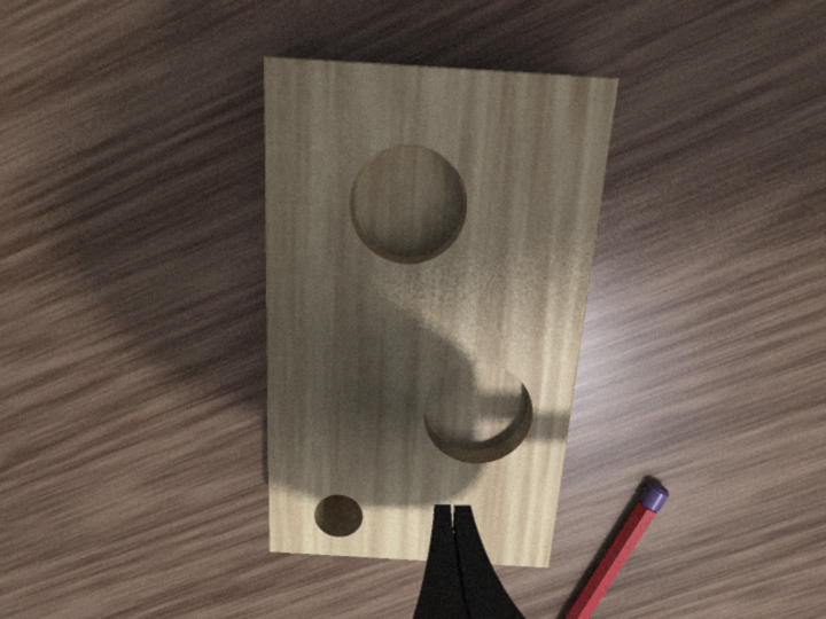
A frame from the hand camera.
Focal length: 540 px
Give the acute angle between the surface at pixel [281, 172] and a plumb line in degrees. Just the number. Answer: 90
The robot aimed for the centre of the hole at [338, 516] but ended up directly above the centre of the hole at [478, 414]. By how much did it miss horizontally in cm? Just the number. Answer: 6
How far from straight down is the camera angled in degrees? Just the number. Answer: 15
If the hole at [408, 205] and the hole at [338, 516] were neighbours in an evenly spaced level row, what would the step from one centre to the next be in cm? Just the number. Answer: 10
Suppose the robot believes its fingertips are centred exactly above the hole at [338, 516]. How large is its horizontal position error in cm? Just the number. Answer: 4
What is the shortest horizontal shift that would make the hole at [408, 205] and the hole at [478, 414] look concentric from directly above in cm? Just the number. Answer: 7
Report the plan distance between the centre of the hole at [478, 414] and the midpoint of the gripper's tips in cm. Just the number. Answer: 2
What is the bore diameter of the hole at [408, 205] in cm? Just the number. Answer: 3
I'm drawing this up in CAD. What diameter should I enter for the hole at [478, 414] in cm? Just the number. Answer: 3
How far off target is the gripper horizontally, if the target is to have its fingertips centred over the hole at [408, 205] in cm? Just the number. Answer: 8
